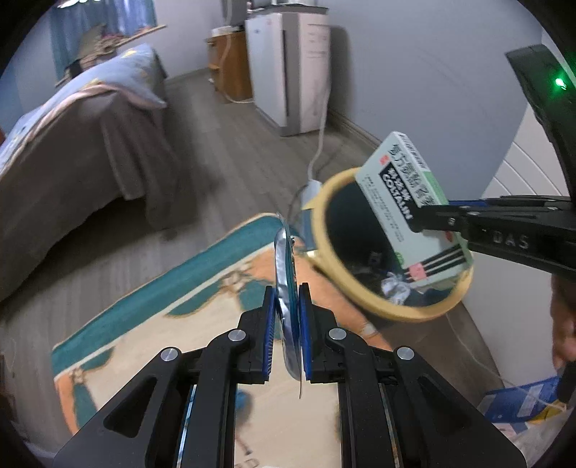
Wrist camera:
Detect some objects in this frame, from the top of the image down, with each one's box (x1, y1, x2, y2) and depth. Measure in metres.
1. wooden cabinet: [206, 31, 252, 100], 1.099 m
2. yellow rimmed trash can: [302, 168, 473, 322], 0.402 m
3. white power strip: [301, 179, 322, 209], 0.610 m

